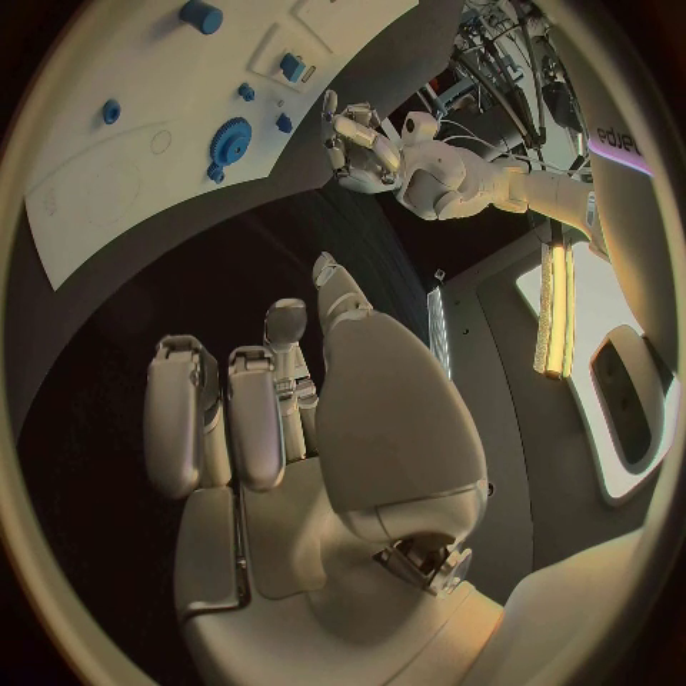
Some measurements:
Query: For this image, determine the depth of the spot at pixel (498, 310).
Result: 171.1 centimeters
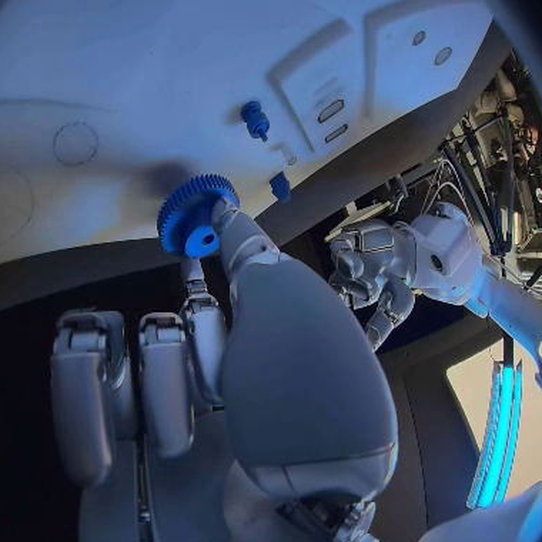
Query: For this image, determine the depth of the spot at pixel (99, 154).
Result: 6.8 centimeters
